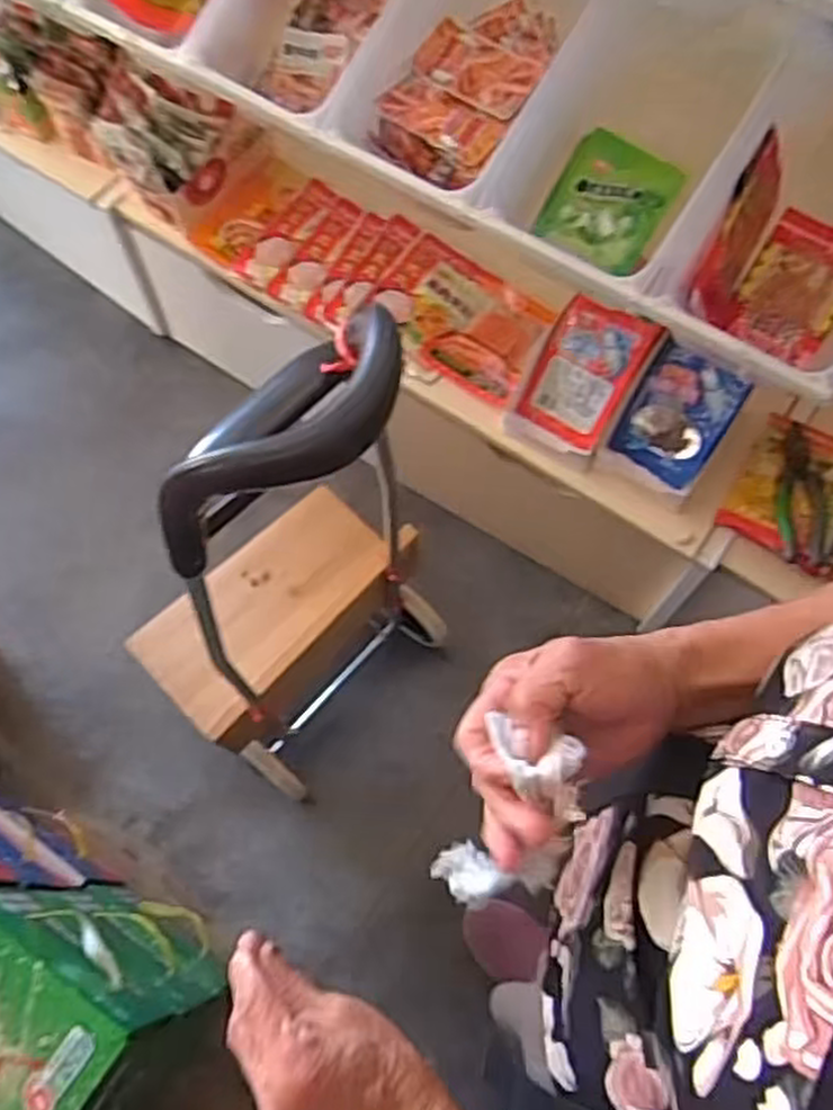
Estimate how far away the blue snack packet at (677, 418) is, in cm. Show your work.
Opposite edges: (711, 361), (640, 479)
Physical span ≈ 16.7 cm
Apparent span = √((711 - 640)² + (479 - 361)²) = 138 px
Focal length ≈ 860 px
Depth = focal length · physical span / apparent span = 860 · 16.7 / 138 = 104.1 cm
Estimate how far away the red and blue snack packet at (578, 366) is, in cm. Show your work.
Opposite edges: (619, 310), (543, 443)
Physical span ≈ 18.9 cm
Apparent span = √((619 - 543)² + (443 - 310)²) = 153 px
Depth = focal length · physical span / apparent span = 860 · 18.9 / 153 = 106.2 cm
